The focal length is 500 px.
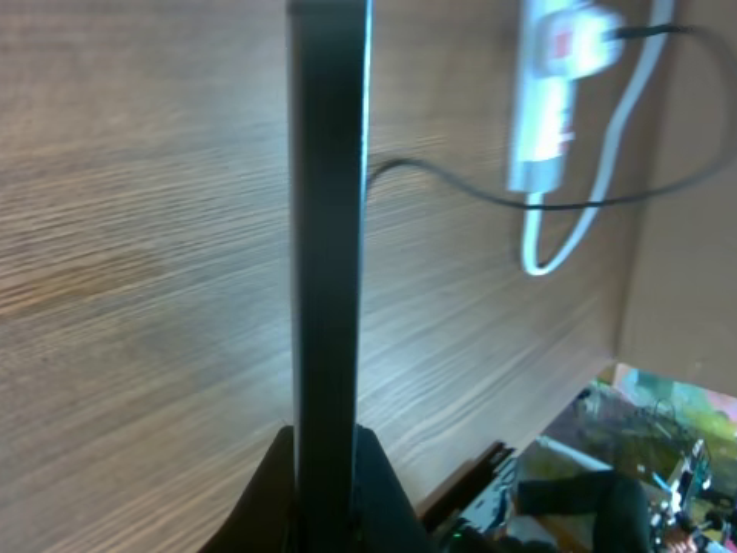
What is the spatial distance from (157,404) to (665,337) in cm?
81.6

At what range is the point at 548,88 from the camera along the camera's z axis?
43.4cm

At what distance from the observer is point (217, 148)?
9.88 inches

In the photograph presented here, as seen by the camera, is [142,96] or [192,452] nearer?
[142,96]

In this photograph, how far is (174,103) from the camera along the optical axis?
0.229m

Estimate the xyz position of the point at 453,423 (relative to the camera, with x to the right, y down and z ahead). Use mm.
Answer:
(86, 149, 515)

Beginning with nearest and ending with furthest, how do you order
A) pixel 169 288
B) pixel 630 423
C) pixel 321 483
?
pixel 321 483 → pixel 169 288 → pixel 630 423

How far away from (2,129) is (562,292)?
1.973 ft

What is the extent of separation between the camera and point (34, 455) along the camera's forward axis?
21.9 cm

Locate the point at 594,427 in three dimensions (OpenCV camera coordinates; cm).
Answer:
(100.0, 67.2, 228.4)

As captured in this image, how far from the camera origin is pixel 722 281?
29.45 inches

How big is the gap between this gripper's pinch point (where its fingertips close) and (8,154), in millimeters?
182

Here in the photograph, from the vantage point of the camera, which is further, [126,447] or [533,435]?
[533,435]

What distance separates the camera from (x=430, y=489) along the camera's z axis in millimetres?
516

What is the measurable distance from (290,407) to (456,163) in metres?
0.229

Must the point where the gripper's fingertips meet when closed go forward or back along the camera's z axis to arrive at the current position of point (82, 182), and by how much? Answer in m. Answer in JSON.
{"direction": "forward", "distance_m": 0.113}

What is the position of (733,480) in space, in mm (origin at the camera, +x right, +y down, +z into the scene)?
(1421, 797, 2048)

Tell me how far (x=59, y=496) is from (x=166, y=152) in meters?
0.178

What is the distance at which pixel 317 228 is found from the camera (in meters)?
0.061

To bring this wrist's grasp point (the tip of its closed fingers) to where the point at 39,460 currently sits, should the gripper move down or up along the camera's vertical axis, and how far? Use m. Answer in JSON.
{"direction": "down", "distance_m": 0.053}

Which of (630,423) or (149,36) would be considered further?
(630,423)

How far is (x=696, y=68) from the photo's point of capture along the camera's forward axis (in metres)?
0.689

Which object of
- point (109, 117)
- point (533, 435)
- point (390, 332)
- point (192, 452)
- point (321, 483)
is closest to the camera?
point (321, 483)

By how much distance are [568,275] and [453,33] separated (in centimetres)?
37.3

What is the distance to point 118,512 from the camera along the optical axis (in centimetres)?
25.9

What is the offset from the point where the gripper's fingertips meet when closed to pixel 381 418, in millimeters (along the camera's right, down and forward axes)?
(19, 85, 323)

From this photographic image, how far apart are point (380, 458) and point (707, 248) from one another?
82.7 centimetres
